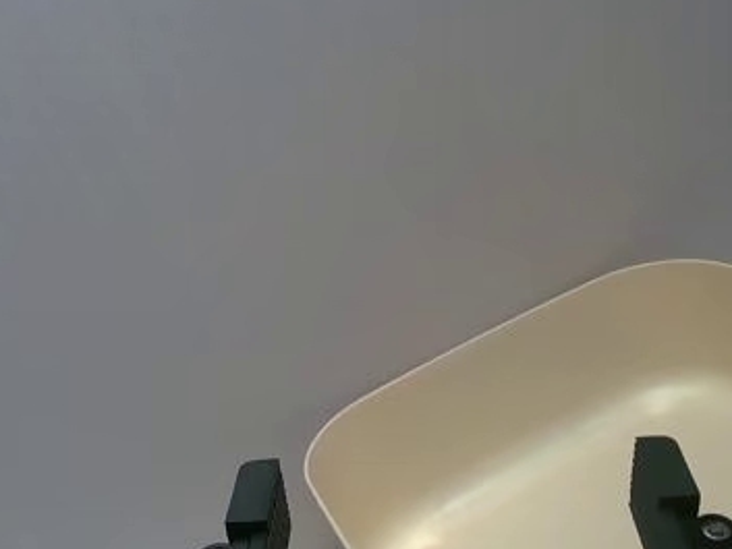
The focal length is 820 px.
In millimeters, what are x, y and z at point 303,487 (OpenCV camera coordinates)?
(-31, 107, 410)

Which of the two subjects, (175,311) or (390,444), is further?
(390,444)

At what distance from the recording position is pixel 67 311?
0.348m

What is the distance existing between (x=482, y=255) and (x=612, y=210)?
86 mm

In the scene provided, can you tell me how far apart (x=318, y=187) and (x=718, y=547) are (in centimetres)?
26.6

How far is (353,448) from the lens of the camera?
39.9cm

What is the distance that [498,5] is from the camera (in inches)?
15.60

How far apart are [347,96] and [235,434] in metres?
0.166

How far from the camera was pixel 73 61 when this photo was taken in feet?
1.078

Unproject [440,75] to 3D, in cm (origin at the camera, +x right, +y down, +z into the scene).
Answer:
(3.6, -9.4, 39.2)

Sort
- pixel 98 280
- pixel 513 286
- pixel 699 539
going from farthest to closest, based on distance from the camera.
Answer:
pixel 513 286 → pixel 98 280 → pixel 699 539

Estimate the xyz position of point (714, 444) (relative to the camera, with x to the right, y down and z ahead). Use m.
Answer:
(0.181, 0.088, 0.409)

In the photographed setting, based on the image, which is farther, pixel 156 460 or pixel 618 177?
pixel 618 177

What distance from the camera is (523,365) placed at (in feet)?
1.432

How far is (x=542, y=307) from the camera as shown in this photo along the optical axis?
43.7cm

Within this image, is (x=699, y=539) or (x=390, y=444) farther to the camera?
(x=390, y=444)

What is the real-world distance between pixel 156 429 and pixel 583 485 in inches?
8.39

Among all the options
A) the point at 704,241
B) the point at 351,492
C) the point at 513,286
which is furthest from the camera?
the point at 704,241

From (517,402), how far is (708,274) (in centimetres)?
12.3

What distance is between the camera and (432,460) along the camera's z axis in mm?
420

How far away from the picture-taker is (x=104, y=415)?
1.192 feet

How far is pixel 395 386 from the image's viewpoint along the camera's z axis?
0.409 m

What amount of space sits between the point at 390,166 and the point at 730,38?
223mm
